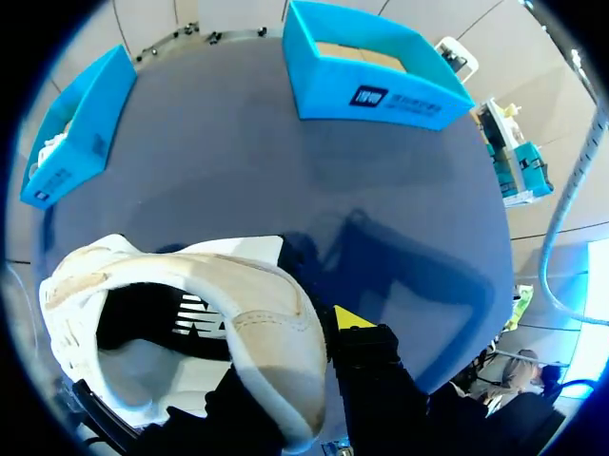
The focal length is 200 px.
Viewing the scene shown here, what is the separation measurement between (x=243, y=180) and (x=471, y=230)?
50.6 cm

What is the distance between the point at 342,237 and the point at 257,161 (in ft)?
0.576

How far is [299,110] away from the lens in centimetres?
29.9

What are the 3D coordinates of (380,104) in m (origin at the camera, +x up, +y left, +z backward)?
(0.230, -0.111, -0.291)

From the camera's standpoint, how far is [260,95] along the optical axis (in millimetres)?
298

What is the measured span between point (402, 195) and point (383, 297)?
18.6 cm

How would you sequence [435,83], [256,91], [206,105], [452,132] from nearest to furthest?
[206,105], [256,91], [435,83], [452,132]

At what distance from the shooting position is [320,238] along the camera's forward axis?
0.294m

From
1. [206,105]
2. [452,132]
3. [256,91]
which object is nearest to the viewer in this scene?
[206,105]

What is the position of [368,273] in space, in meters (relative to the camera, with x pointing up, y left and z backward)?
(-0.062, -0.080, -0.306)

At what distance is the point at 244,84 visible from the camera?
293mm

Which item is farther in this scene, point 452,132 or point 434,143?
point 452,132

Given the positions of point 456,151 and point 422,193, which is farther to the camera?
point 456,151

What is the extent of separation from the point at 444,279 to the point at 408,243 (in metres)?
0.128

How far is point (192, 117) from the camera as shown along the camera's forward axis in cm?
26.3

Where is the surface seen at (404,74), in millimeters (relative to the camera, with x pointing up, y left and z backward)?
(242, -132, -211)

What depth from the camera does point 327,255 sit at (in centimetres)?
29.4

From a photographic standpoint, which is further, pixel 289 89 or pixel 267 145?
pixel 289 89

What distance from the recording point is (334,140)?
0.320 meters

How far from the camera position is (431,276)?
338 mm

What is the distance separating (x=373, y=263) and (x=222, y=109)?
0.376 meters

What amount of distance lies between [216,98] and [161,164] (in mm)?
160

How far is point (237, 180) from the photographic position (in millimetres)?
274
